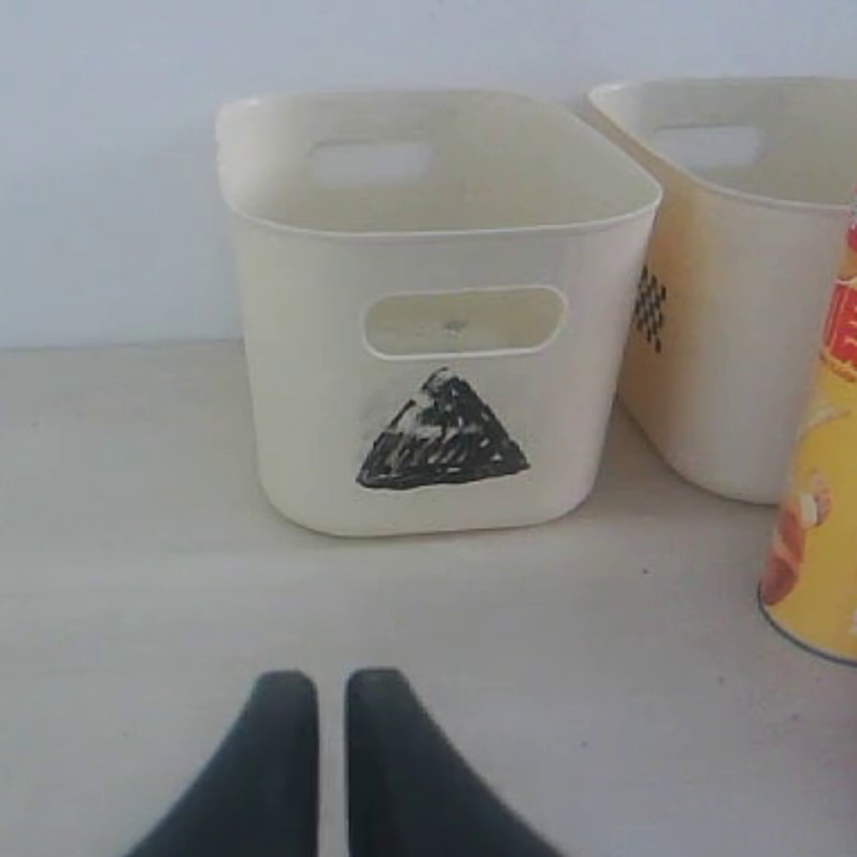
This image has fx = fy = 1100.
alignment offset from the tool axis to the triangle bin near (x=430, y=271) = 35 mm to the right, 4 mm up.
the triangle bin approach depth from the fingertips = 310 mm.
